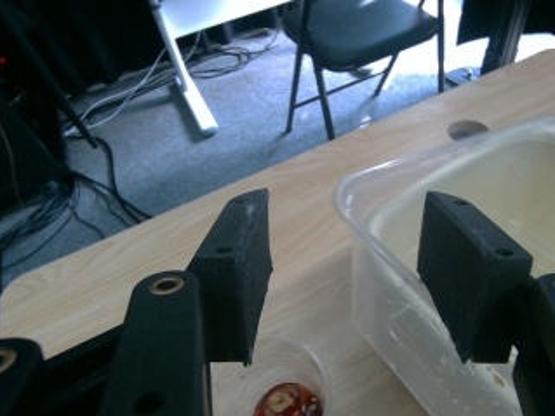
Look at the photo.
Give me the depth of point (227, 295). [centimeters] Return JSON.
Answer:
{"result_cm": 7.7}
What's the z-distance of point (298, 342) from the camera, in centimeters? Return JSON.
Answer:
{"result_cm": 31.7}
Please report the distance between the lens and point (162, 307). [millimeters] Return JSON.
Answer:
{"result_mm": 65}
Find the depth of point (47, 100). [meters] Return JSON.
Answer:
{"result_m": 1.560}
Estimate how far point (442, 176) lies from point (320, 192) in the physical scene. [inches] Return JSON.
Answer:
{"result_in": 8.3}
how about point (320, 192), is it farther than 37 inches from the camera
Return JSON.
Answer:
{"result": false}
